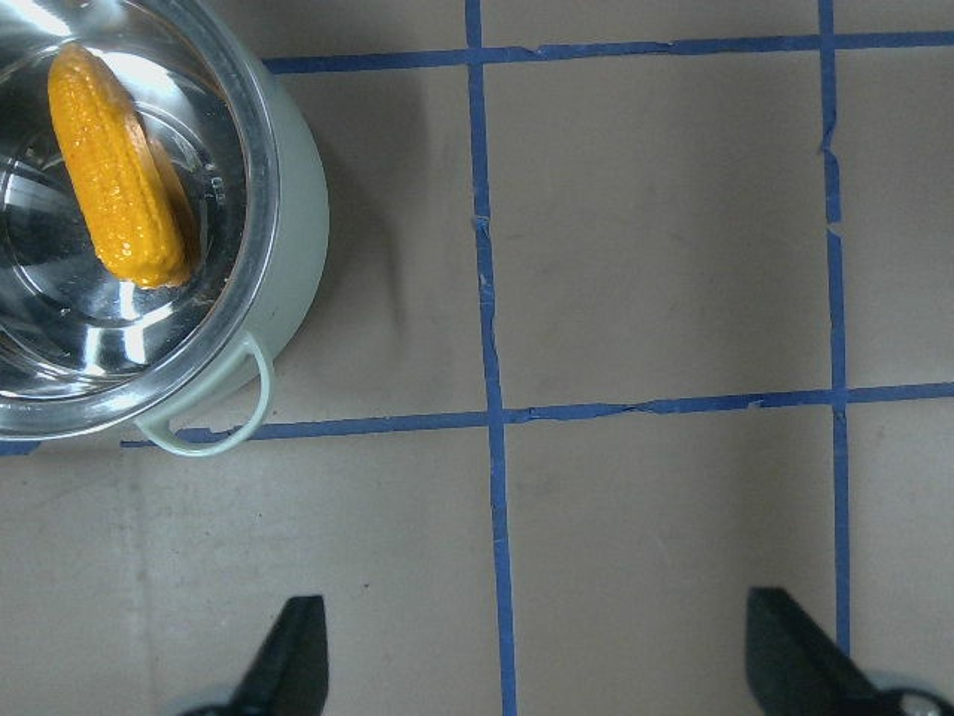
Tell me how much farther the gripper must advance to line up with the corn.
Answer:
8.7 in
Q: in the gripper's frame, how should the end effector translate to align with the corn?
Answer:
Left 8.1 in; up 5.4 in
